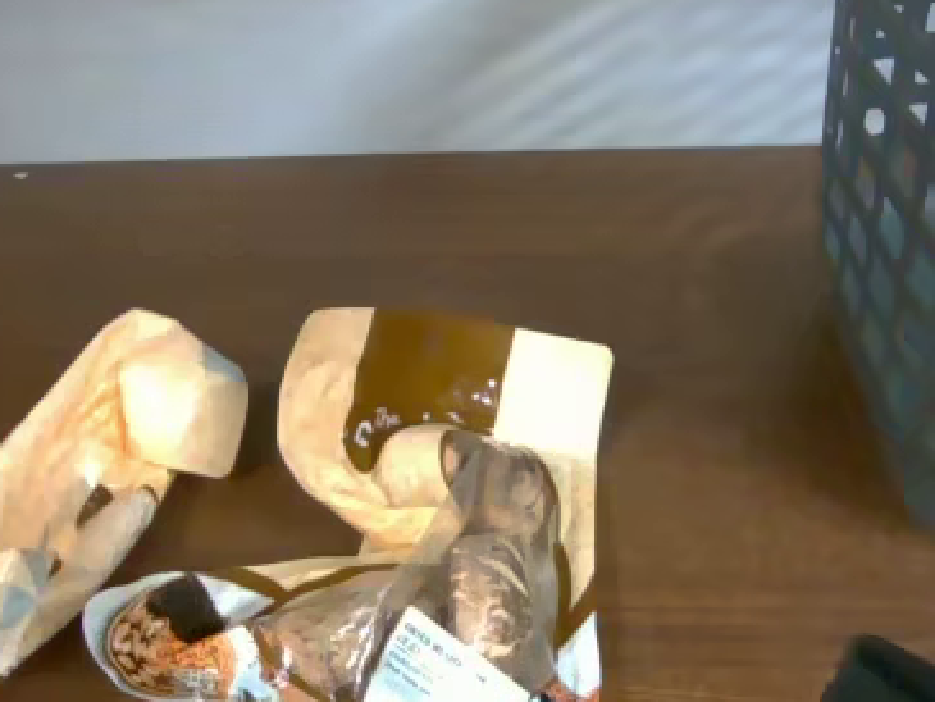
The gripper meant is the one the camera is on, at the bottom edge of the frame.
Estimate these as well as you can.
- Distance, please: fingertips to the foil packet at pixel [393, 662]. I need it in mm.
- approx. 129 mm
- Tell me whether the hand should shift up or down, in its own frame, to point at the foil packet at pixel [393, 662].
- down
